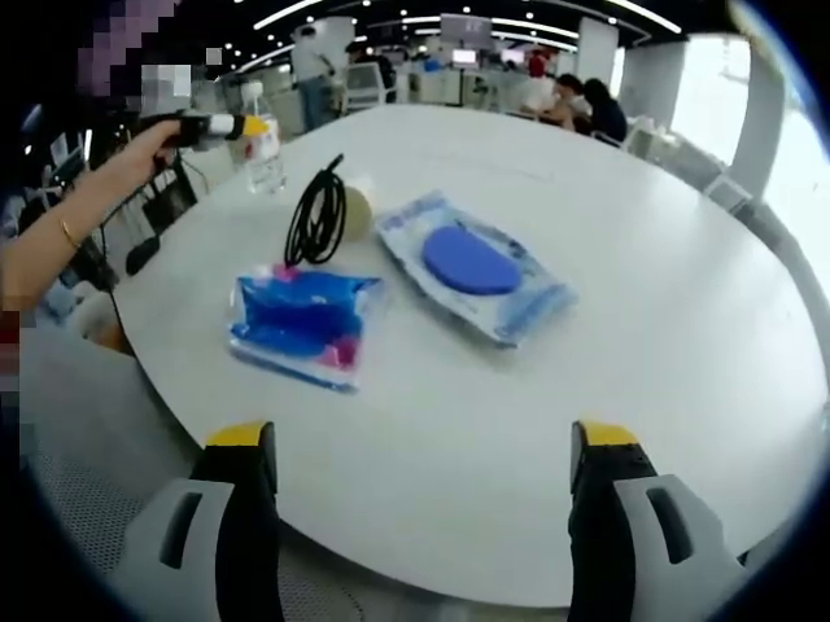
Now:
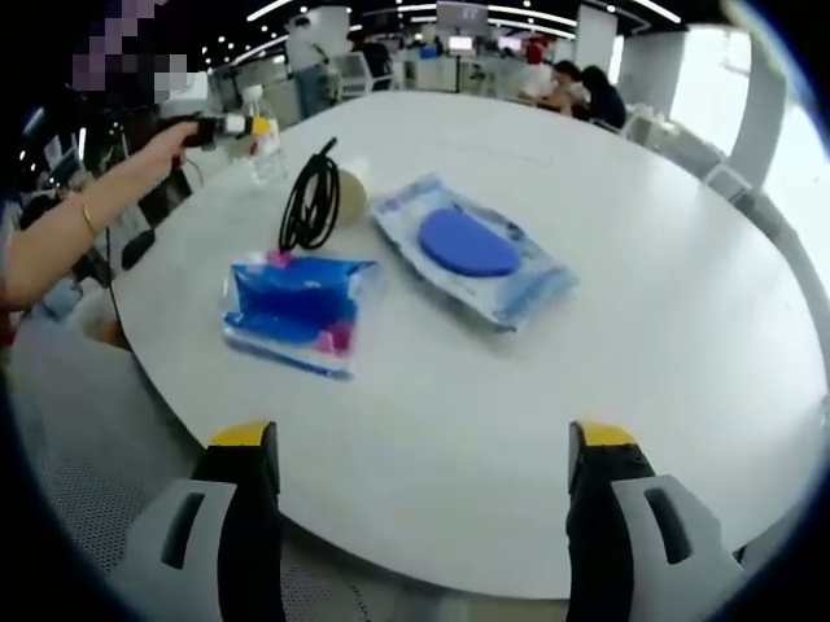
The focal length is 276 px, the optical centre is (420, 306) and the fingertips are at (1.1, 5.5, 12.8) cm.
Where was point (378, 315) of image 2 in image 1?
[383, 330]
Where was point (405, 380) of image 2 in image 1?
[408, 394]
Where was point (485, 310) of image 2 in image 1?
[487, 327]
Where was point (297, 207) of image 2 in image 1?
[303, 221]
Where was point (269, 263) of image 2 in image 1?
[275, 277]
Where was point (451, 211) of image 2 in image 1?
[455, 229]
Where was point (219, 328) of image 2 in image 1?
[225, 339]
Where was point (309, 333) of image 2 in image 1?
[315, 347]
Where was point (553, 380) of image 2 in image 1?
[552, 394]
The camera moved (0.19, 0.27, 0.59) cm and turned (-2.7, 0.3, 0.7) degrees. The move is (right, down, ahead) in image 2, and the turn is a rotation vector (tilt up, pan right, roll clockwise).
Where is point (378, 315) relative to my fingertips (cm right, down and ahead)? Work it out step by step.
Match in image 1: (383, 330)
Lens distortion: small
With the camera's turn undone = (383, 330) rotated by (2.7, -0.3, -0.7) degrees = (382, 317)
Parallax in x = 382 - 378 = 4 px, too small to triangulate
Estimated depth ≈ 21.8 cm
Right of the camera = (x - centre x) · depth / focal length = (378 - 420) · 21.8 / 276 = -3.3 cm
Down from the camera = (y - centre y) · depth / focal length = (315 - 306) · 21.8 / 276 = 0.7 cm
From the fingertips = (right, down, depth) - fingertips = (-3.3, 0.7, 21.8) - (1.1, 5.5, 12.8) = (-4.4, -4.8, 9.0) cm
Between the fingers? no
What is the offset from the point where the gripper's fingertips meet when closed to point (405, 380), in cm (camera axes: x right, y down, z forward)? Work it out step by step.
Match in image 1: (408, 394)
Lens distortion: small
With the camera's turn undone = (408, 394) rotated by (2.7, -0.3, -0.7) degrees = (408, 380)
Parallax in x = 408 - 405 = 3 px, too small to triangulate
Estimated depth ≈ 18.5 cm
Right of the camera ≈ -1.1 cm
Down from the camera ≈ 5.1 cm
From the fingertips = (right, down, depth) - fingertips = (-1.1, 5.1, 18.5) - (1.1, 5.5, 12.8) = (-2.2, -0.4, 5.7) cm
Between the fingers? no
